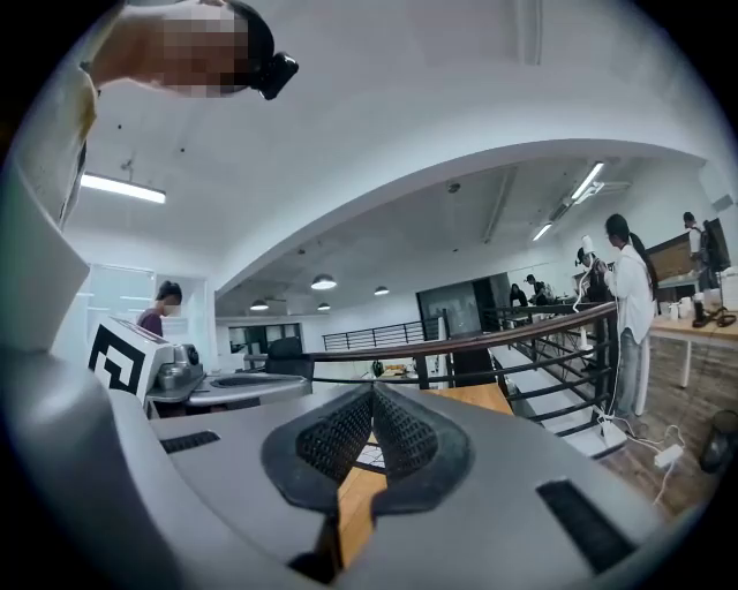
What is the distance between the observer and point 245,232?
7.582ft

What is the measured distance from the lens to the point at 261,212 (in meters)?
2.117

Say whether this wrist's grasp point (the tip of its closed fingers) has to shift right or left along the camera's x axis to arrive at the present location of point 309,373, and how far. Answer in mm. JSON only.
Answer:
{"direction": "left", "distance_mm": 484}

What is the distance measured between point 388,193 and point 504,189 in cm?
348.1

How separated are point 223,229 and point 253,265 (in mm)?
1784

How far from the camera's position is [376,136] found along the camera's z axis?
4.346 feet

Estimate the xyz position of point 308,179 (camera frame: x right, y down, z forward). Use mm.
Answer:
(-709, -1310, 1684)

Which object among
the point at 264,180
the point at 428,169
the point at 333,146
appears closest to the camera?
the point at 428,169

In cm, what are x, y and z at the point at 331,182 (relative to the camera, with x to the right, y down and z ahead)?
(-39.3, -111.0, 151.3)

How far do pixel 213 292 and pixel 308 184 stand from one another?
2.758m

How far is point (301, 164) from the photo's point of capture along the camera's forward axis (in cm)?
178.3

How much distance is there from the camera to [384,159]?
126.5cm

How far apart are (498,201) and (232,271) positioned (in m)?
5.696

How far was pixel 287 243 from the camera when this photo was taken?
184.2 cm

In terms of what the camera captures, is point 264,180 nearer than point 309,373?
No

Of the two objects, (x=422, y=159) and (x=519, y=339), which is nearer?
(x=519, y=339)

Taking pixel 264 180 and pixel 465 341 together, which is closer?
pixel 465 341

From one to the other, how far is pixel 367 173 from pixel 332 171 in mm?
453

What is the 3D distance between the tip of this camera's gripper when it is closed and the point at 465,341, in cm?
106.1

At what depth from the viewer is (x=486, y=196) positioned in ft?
10.833

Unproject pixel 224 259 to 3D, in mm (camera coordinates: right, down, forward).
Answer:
(-2743, -672, 2652)

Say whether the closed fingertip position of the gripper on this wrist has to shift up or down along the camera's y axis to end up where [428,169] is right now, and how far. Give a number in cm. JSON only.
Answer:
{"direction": "up", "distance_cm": 99.5}

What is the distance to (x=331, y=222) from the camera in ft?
5.334

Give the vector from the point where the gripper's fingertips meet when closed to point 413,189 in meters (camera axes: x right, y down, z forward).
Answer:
(0.356, -0.946, 1.207)

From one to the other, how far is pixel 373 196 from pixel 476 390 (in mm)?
1543

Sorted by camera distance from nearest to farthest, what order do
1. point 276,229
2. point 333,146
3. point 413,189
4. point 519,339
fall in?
point 519,339
point 413,189
point 333,146
point 276,229

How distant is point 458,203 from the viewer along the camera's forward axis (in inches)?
138.49
